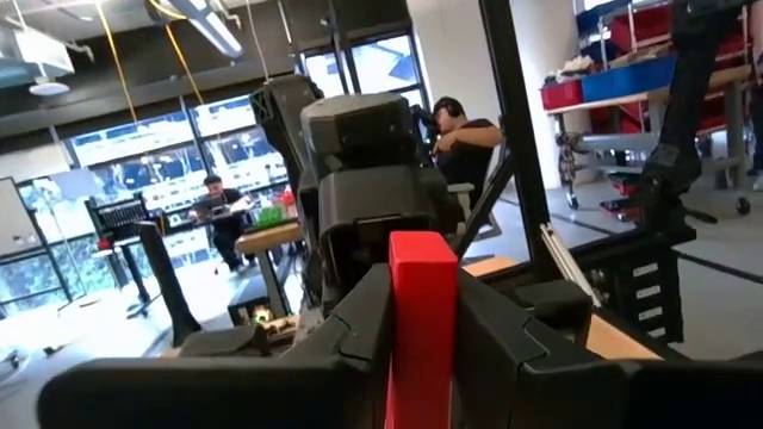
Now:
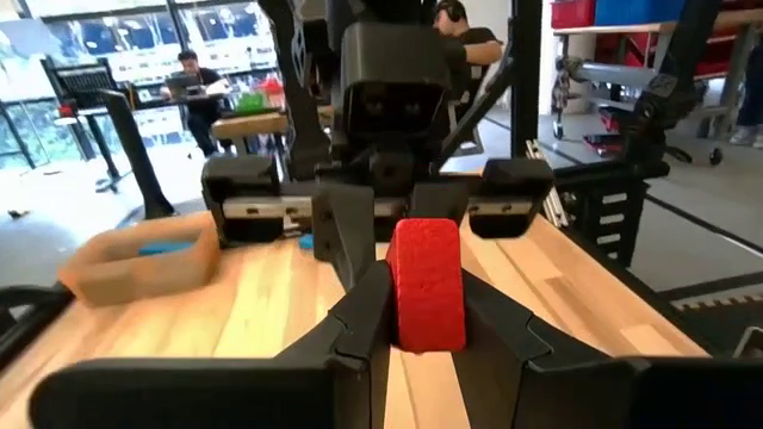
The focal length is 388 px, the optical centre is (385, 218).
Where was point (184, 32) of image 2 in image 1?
[209, 160]
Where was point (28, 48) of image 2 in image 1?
[75, 192]
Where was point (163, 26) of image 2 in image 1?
[192, 157]
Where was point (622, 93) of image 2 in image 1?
[628, 158]
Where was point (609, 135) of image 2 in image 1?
[625, 199]
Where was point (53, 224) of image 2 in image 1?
[84, 356]
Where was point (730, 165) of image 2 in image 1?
[759, 212]
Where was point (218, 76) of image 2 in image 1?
[241, 194]
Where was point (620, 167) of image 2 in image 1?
[643, 237]
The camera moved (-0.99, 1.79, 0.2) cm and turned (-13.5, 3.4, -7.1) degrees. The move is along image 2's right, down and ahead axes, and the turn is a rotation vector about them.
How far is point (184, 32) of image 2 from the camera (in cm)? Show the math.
In image 1: (209, 160)
Lens distortion: small
With the camera's turn undone = (209, 160) rotated by (13.5, -3.4, 7.1) degrees = (181, 32)
Shift in x = 181 - 184 = -3 px, too small to triangulate
Depth by eye ≈ 336.3 cm
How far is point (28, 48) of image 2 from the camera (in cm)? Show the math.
In image 1: (75, 192)
Lens distortion: small
With the camera's turn undone = (75, 192) rotated by (13.5, -3.4, 7.1) degrees = (27, 48)
Shift in x = 27 - 28 = -1 px, too small to triangulate
Depth by eye ≈ 319.4 cm
